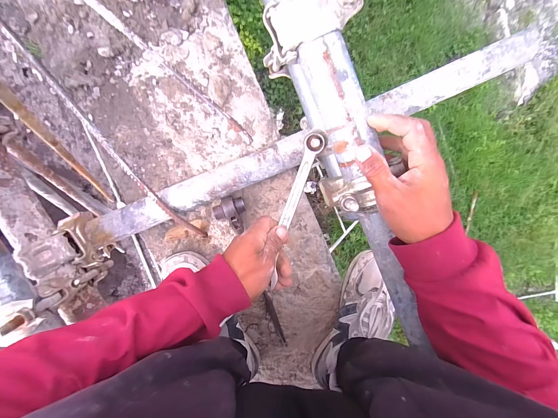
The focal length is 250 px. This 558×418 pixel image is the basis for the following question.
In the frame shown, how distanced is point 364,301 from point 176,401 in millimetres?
337

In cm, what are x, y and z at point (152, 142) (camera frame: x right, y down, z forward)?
(-21.1, -11.1, 41.9)

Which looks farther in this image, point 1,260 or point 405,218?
point 1,260

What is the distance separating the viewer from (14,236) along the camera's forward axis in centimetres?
31.4

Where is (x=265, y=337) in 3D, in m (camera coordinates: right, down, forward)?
(-0.027, 0.249, 0.487)

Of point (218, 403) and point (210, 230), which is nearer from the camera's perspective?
point (218, 403)

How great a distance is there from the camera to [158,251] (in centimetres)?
45.3

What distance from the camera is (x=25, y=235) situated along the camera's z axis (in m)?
0.318

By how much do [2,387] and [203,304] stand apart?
13.4 cm

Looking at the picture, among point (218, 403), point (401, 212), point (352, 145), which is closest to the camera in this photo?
point (218, 403)

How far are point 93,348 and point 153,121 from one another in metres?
0.339

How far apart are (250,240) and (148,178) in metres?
0.264

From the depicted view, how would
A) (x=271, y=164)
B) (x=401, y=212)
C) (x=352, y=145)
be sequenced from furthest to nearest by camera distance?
(x=271, y=164) → (x=352, y=145) → (x=401, y=212)

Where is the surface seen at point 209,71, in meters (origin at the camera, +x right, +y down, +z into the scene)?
(-0.112, -0.221, 0.402)

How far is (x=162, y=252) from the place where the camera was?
1.486 ft

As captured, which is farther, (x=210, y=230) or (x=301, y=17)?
(x=210, y=230)

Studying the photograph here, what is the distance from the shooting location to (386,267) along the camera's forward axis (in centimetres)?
29.0

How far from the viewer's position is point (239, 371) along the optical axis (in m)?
0.329

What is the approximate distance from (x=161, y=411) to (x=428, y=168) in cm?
26.0

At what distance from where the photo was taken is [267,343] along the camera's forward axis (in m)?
0.488

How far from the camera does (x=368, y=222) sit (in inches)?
10.97

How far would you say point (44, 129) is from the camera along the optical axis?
1.343 metres

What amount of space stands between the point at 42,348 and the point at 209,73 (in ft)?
1.288
